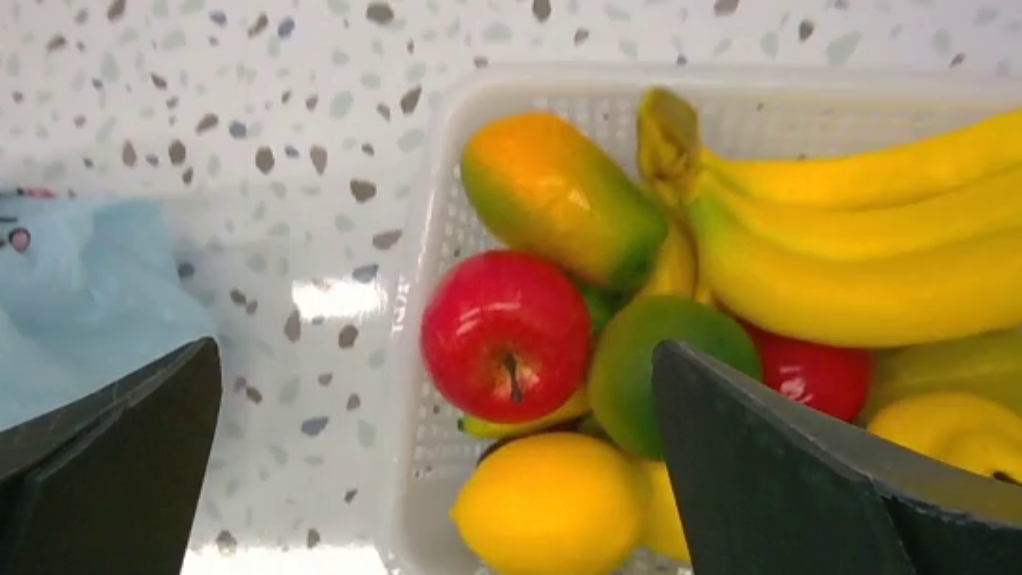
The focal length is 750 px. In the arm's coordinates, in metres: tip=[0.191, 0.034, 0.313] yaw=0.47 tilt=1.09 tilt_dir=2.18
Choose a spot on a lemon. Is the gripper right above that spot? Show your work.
Lemon: pixel (549, 507)
Going straight down, the gripper lands at: (544, 388)
Gap right in the image ≈ 0.000 m
Gap up in the image ≈ -0.051 m
Image right, in the arm's axes = (cos(yaw), sin(yaw)) = (cos(0.47), sin(0.47)) = (0.892, 0.453)
Image up, in the arm's axes = (-sin(yaw), cos(yaw)) = (-0.453, 0.892)
Move = gap right × image right + gap up × image up = 0.000 × (0.892, 0.453) + (-0.051) × (-0.453, 0.892) = (0.023, -0.045) m
Goal = tip + move = (0.191, 0.034) + (0.023, -0.045) = (0.214, -0.011) m
Length of the move = √(0.023² + (-0.045)²) = 0.051 m
Lined up (within 0.02 m)? 0.051 ≥ 0.02, so no
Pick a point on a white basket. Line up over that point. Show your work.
White basket: pixel (422, 447)
Going straight down, the gripper lands at: (544, 388)
Gap right in the image ≈ -0.065 m
Gap up in the image ≈ -0.027 m
Image right, in the arm's axes = (cos(yaw), sin(yaw)) = (cos(0.47), sin(0.47)) = (0.892, 0.453)
Image up, in the arm's axes = (-sin(yaw), cos(yaw)) = (-0.453, 0.892)
Move = gap right × image right + gap up × image up = -0.065 × (0.892, 0.453) + (-0.027) × (-0.453, 0.892) = (-0.046, -0.054) m
Goal = tip + move = (0.191, 0.034) + (-0.046, -0.054) = (0.145, -0.020) m
Length of the move = √((-0.046)² + (-0.054)²) = 0.071 m
Lined up before the move (within 0.02 m)? 0.071 ≥ 0.02, so no
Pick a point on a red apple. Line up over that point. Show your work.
Red apple: pixel (504, 333)
Going straight down, the gripper lands at: (544, 388)
Gap right in the image ≈ -0.015 m
Gap up in the image ≈ 0.023 m
Image right, in the arm's axes = (cos(yaw), sin(yaw)) = (cos(0.47), sin(0.47)) = (0.892, 0.453)
Image up, in the arm's axes = (-sin(yaw), cos(yaw)) = (-0.453, 0.892)
Move = gap right × image right + gap up × image up = -0.015 × (0.892, 0.453) + 0.023 × (-0.453, 0.892) = (-0.024, 0.014) m
Goal = tip + move = (0.191, 0.034) + (-0.024, 0.014) = (0.167, 0.048) m
Length of the move = √((-0.024)² + 0.014²) = 0.028 m
Lined up before the move (within 0.02 m)? 0.028 ≥ 0.02, so no
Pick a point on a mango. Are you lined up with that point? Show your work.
Mango: pixel (559, 197)
Going straight down, the gripper lands at: (544, 388)
Gap right in the image ≈ 0.008 m
Gap up in the image ≈ 0.087 m
Image right, in the arm's axes = (cos(yaw), sin(yaw)) = (cos(0.47), sin(0.47)) = (0.892, 0.453)
Image up, in the arm's axes = (-sin(yaw), cos(yaw)) = (-0.453, 0.892)
Move = gap right × image right + gap up × image up = 0.008 × (0.892, 0.453) + 0.087 × (-0.453, 0.892) = (-0.032, 0.081) m
Goal = tip + move = (0.191, 0.034) + (-0.032, 0.081) = (0.159, 0.115) m
Length of the move = √((-0.032)² + 0.081²) = 0.087 m
Lined up (within 0.02 m)? 0.087 ≥ 0.02, so no
